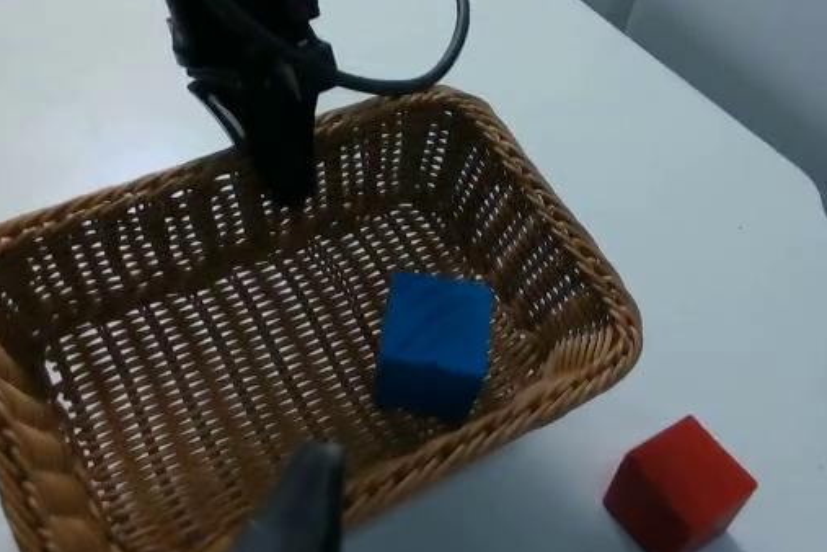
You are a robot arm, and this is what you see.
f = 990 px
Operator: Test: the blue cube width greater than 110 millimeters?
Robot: Nope.
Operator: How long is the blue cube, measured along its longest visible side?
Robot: ~71 millimeters.
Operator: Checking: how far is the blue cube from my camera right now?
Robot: ~450 millimeters.
